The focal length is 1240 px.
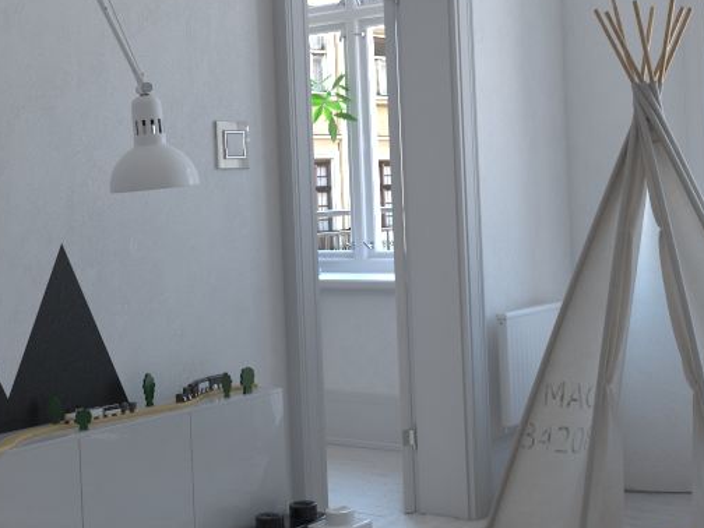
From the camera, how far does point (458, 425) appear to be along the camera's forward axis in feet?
13.9

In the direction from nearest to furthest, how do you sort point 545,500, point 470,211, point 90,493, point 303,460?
point 90,493
point 303,460
point 545,500
point 470,211

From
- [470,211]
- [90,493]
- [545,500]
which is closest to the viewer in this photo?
[90,493]

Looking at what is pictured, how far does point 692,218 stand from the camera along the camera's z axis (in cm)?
378

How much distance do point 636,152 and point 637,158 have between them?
0.08 ft

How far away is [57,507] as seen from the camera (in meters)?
2.74

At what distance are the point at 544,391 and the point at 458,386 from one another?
0.40 m

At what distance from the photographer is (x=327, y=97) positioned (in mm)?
5879

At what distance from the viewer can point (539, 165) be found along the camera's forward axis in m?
4.64

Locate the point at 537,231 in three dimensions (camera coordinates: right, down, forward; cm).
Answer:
(70, -12, 462)

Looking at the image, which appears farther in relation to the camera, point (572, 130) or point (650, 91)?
point (572, 130)

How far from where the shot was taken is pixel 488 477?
428 centimetres

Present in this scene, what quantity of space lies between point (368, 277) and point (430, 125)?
1.48 meters

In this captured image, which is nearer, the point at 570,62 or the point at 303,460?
the point at 303,460

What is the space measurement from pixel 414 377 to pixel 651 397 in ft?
2.72

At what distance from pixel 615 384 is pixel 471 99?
3.65 feet

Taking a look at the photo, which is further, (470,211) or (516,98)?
(516,98)

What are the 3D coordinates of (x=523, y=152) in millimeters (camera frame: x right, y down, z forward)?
(634, -411, 4547)

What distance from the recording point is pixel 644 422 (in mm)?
4349

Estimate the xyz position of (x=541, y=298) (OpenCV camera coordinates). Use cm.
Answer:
(71, 13, 465)

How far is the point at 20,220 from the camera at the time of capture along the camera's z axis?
9.39 ft

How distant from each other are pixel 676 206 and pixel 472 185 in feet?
2.37

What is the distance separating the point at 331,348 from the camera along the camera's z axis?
5643 millimetres
